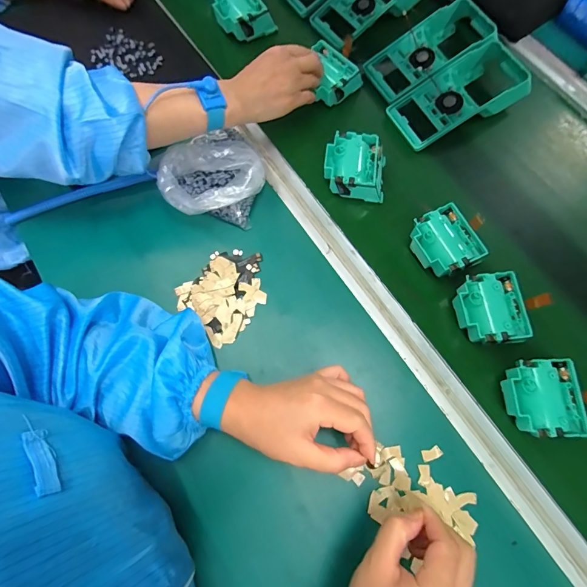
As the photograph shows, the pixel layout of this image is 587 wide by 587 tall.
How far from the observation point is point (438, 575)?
0.26 metres

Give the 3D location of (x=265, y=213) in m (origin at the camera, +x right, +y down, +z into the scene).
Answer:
(-0.035, -0.103, 0.454)

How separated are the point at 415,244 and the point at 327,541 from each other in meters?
0.33

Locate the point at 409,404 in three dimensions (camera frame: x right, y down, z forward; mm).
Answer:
(125, 120, 383)

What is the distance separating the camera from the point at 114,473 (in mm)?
260

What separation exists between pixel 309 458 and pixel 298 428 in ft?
0.09

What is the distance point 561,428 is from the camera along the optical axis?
0.34 metres

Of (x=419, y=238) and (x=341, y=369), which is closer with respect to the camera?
(x=341, y=369)

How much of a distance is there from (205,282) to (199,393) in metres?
0.14

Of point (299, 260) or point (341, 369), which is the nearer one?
point (341, 369)

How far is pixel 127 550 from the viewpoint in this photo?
226 mm

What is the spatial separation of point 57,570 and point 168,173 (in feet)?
1.23

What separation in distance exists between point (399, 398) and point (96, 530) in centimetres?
29.1

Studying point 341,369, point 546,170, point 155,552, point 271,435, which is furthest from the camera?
point 546,170

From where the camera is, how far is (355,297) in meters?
0.42

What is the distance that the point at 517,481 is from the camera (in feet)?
1.15

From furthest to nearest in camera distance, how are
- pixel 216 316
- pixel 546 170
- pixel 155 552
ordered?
pixel 546 170 → pixel 216 316 → pixel 155 552

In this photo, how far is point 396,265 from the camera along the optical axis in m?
0.44

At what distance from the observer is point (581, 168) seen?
1.594 feet

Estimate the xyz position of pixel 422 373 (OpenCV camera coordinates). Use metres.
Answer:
(0.142, 0.088, 0.390)

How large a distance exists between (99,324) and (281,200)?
0.26 meters

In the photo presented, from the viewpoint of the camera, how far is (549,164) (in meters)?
0.49

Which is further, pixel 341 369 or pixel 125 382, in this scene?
pixel 341 369
